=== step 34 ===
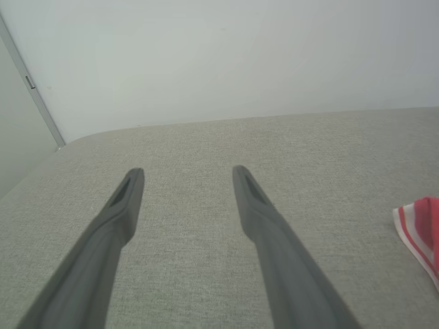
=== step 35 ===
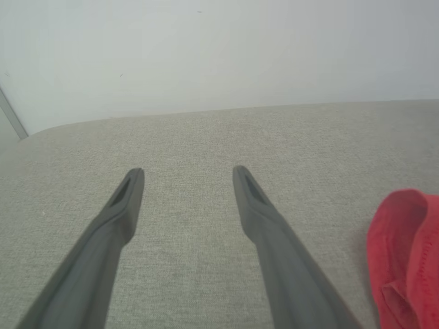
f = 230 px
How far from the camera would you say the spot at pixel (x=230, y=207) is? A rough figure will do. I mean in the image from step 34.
Looks like 249 mm.
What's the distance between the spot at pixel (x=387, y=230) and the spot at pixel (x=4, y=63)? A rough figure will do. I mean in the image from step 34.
About 833 mm.
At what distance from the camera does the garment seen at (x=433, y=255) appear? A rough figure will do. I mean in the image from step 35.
133 mm, roughly.
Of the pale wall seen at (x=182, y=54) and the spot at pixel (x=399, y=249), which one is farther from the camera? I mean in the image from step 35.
The pale wall seen at (x=182, y=54) is farther.
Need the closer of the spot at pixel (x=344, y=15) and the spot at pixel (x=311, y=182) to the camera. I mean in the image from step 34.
The spot at pixel (x=311, y=182) is closer to the camera.
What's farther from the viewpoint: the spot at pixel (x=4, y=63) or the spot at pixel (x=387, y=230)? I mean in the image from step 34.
The spot at pixel (x=4, y=63) is the farther one.
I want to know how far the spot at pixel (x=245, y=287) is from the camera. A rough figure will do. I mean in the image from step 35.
166 mm from the camera.
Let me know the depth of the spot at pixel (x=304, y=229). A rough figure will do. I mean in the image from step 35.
Maybe 200 mm.
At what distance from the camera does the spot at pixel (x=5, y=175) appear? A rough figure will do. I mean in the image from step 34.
516 mm or so.
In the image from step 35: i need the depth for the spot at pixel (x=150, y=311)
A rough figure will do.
155 mm from the camera.
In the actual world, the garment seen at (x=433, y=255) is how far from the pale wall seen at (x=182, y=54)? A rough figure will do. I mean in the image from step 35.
Somewhere around 543 mm.
